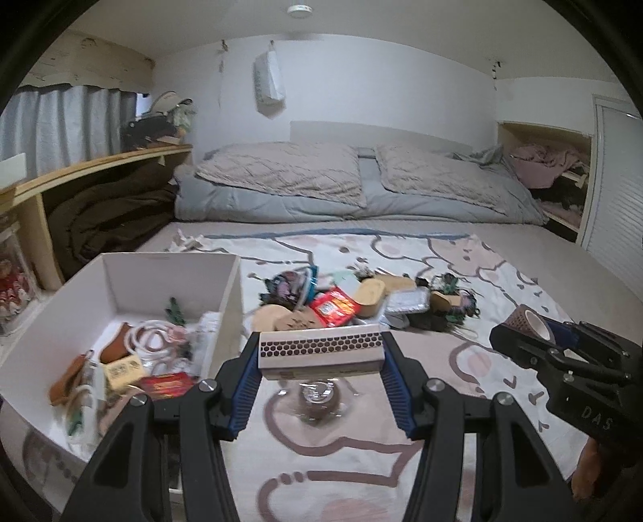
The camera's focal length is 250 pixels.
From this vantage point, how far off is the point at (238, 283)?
~32.6 cm.
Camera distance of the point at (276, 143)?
~110.0 cm.
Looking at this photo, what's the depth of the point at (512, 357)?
~11.1 cm.
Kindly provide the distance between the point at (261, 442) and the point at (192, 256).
~26.4 cm.
